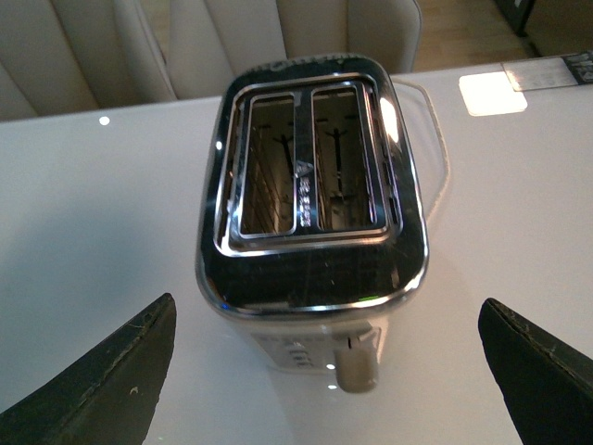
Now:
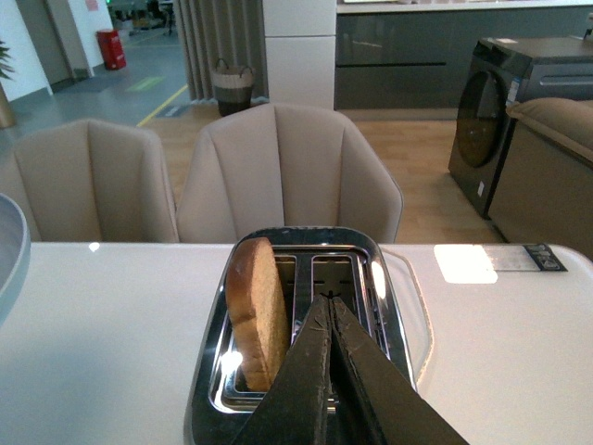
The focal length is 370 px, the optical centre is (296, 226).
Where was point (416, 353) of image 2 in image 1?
[430, 188]
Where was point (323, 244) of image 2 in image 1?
[323, 75]
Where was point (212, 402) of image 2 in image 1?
[219, 248]
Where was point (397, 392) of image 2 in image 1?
on the gripper
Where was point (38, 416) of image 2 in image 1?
[83, 275]
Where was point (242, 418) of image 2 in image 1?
[249, 259]
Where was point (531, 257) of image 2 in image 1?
[569, 70]
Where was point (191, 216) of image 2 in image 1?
[183, 68]
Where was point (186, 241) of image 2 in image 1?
[184, 97]
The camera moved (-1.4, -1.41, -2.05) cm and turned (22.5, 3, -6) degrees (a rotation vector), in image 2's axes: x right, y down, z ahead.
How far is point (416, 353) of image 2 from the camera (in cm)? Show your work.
Match in image 1: (430, 188)
Lens distortion: small
Corrected for the turn = (430, 188) rotated by (-22.5, -3, 6) degrees = (409, 350)
Disparity in x = 409 - 416 = -7 px, too small to triangulate
Depth ≈ 48.3 cm
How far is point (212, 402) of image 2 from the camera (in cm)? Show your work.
Match in image 1: (219, 248)
Lens distortion: small
Corrected for the turn = (219, 248) rotated by (-22.5, -3, 6) degrees = (179, 396)
Disparity in x = 179 - 212 = -33 px
Pixels from centre = 179 - 296 = -117 px
Depth = (focal length × move right - pixels from centre × move ahead) / disparity = (370 × (-1.4) - (-117) × (-2.05)) / (-33) = (-518 - 239.85) / (-33) = -757.85 / (-33) = 23.0 cm
